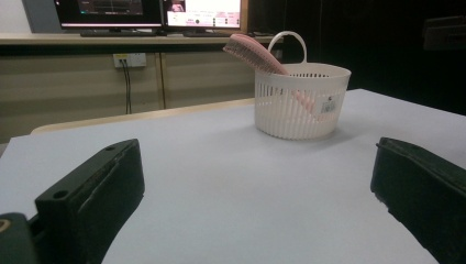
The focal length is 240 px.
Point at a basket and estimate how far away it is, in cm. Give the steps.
Location: (300, 97)
Endpoints: (255, 76), (342, 100)
Apparent span = sqrt((342 - 255)^2 + (100 - 76)^2) = 90 px
Physical span ≈ 13.8 cm
Distance from the camera = focal length * physical span / apparent span = 240 * 13.8 / 90 = 36.8 cm
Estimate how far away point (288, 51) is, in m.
1.536
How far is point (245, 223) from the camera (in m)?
0.213
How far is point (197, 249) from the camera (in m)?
0.188
